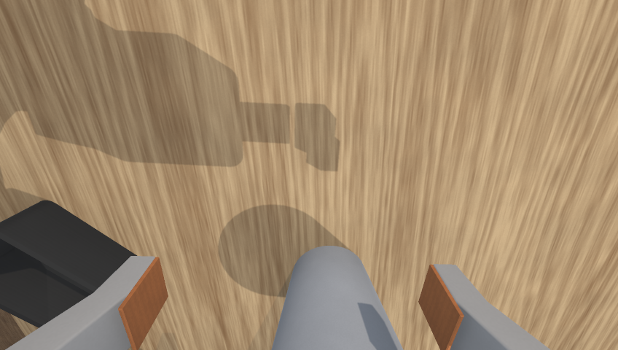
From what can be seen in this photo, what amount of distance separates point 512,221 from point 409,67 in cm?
14.8

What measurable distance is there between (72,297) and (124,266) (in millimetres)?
194

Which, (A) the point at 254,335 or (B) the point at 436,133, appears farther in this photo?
(A) the point at 254,335

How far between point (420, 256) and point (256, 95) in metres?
0.18

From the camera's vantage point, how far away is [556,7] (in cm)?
15.2

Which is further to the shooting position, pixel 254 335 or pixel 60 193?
pixel 254 335

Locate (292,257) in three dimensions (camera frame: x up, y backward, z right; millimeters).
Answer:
(-69, -223, -14)

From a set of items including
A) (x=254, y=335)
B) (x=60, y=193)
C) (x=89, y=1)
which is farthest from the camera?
(x=254, y=335)

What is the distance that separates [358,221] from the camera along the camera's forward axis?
20.9 cm

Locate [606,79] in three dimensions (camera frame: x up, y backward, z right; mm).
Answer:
(60, -167, 187)

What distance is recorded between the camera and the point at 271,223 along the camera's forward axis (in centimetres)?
21.0

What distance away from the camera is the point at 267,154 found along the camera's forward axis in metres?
0.19

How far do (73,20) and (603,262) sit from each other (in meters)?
0.42

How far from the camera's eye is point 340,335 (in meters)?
0.13

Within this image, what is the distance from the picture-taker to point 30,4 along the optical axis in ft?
0.50

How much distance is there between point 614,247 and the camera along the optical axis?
21.8 centimetres

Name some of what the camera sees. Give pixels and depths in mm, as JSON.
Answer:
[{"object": "tray", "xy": [57, 250], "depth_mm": 184}, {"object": "cup", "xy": [333, 306], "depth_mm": 153}]

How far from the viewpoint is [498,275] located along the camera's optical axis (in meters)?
0.23
